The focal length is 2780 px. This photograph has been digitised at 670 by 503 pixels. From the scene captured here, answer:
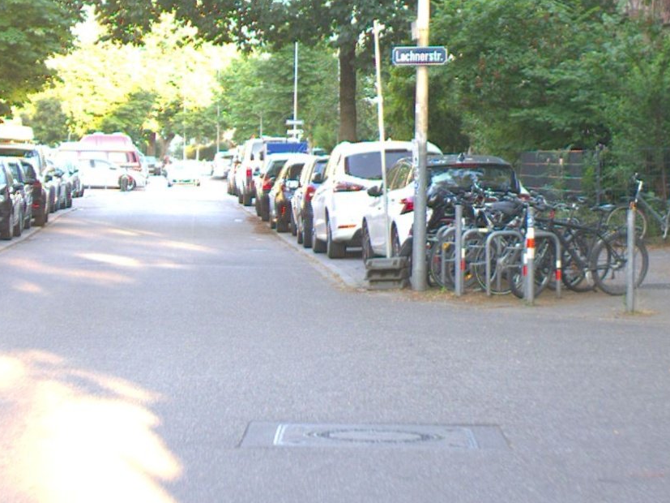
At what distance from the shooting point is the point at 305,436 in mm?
13775

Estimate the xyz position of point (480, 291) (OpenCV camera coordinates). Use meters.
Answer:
(1.54, 0.42, 29.34)

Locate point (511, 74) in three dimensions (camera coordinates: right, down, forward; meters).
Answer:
(3.00, -2.99, 47.33)

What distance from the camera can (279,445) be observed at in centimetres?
1337

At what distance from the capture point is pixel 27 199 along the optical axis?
47.6 meters

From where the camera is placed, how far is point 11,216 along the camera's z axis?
145 feet

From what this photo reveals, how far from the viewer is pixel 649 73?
141ft

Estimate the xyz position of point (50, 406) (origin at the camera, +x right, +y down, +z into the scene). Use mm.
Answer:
(-1575, 856, 15347)

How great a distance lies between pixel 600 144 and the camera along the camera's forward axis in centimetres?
4737

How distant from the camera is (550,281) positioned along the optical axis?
28.9 meters

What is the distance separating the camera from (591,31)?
160 ft

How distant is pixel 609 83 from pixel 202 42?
11083 millimetres

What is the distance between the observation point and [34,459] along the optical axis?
12654 millimetres
